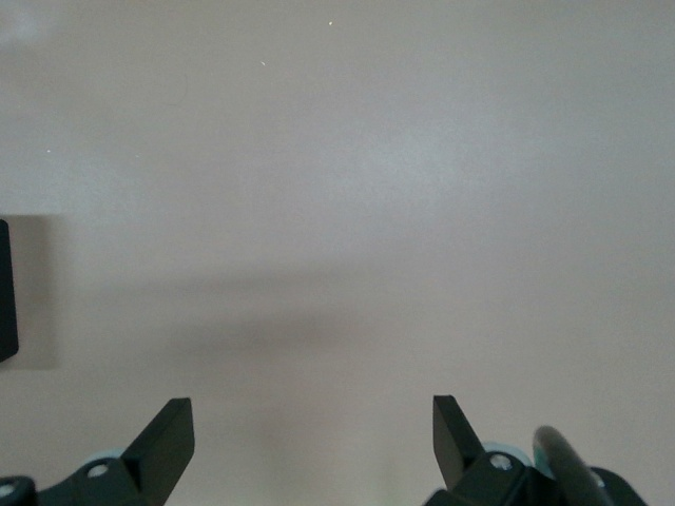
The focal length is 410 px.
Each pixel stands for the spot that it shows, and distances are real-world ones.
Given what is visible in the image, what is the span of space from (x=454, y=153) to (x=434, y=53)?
150mm

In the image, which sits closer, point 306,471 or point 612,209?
point 612,209

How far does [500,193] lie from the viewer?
2.034 ft

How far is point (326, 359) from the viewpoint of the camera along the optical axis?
2.162 feet

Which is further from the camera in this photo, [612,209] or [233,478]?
[233,478]

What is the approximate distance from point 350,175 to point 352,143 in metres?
0.048

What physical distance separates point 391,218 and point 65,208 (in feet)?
1.698

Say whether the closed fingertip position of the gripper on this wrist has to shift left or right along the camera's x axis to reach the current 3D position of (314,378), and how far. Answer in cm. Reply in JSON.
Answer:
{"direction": "left", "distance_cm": 3.0}

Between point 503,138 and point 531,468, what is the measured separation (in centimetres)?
58.3

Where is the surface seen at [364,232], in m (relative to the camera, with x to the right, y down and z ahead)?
(0.037, -0.034, 0.634)

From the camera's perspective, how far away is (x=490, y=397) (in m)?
0.656

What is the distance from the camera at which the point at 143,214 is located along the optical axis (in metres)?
0.642

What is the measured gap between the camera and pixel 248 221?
63.8 centimetres

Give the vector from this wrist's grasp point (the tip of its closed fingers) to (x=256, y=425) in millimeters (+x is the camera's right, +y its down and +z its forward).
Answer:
(-128, 224, 511)

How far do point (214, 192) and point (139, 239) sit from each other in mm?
144

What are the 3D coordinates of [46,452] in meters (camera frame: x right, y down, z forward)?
(-0.502, 0.340, 0.693)

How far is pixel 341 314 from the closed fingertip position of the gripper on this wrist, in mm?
487

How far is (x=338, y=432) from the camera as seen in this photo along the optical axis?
26.44 inches

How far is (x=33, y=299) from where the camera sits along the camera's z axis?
66.3 cm

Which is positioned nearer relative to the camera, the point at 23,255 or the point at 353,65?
the point at 353,65

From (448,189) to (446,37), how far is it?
0.222m

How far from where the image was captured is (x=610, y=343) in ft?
2.098

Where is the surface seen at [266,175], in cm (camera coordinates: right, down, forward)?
(-11.4, -12.2, 62.9)

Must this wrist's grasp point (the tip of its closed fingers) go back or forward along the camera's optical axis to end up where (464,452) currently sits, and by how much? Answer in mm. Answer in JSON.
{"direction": "back", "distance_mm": 49}

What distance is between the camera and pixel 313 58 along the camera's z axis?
1.991 feet
